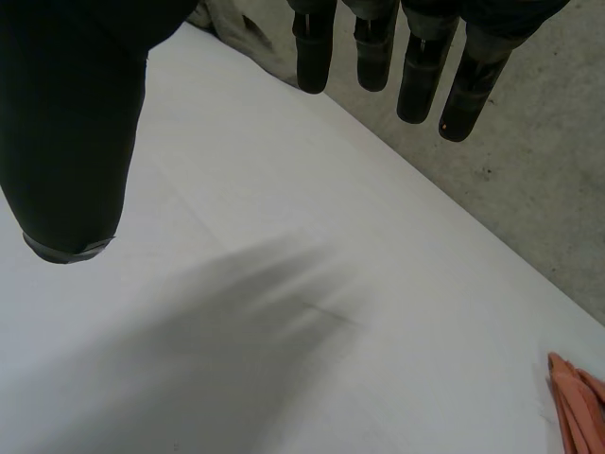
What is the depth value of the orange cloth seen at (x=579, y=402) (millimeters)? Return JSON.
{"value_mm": 314}
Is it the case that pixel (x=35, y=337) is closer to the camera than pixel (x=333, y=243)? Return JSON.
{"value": true}
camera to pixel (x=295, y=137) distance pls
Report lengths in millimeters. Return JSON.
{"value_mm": 494}
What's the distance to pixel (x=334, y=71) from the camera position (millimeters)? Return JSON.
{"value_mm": 777}
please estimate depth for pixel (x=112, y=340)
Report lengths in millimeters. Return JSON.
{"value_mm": 176}
